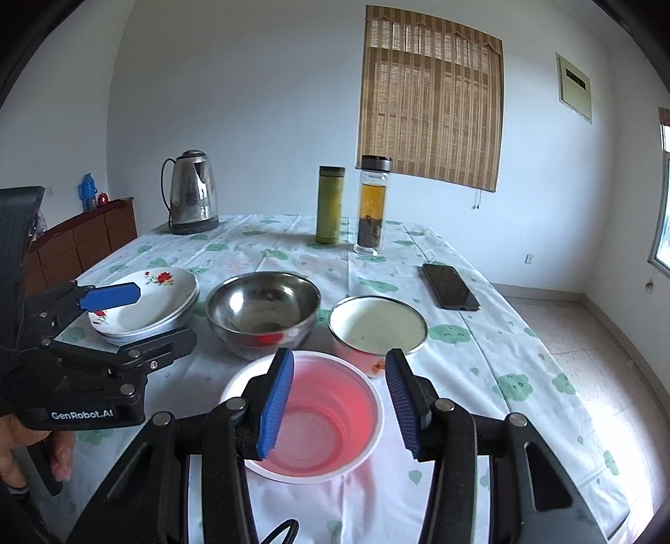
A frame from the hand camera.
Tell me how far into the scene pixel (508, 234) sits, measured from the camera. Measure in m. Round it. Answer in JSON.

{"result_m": 1.88}

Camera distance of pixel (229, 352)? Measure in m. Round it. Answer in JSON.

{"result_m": 0.27}

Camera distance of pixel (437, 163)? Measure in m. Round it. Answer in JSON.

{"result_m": 1.69}

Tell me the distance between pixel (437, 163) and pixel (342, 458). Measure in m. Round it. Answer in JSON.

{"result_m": 2.02}

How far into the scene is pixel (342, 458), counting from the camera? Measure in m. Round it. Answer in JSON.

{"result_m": 0.15}

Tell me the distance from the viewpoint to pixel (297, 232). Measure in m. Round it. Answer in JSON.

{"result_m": 0.67}

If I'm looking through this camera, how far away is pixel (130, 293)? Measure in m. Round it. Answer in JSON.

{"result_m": 0.17}

